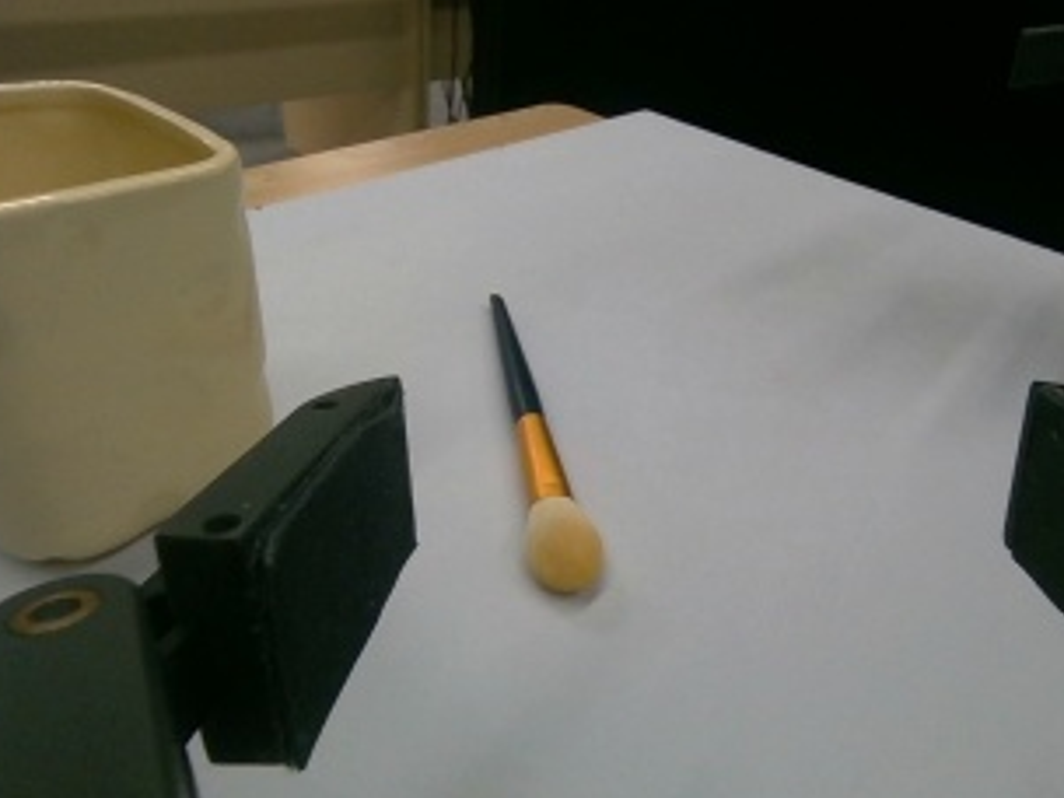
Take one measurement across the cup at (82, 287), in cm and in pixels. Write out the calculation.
Physical span ≈ 14.1 cm
Opposite edges: (82, 82), (82, 558)
Span in pixels = 558 - 82 = 476 px
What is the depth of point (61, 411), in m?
0.189
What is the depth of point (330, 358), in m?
0.325
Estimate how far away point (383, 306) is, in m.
0.366
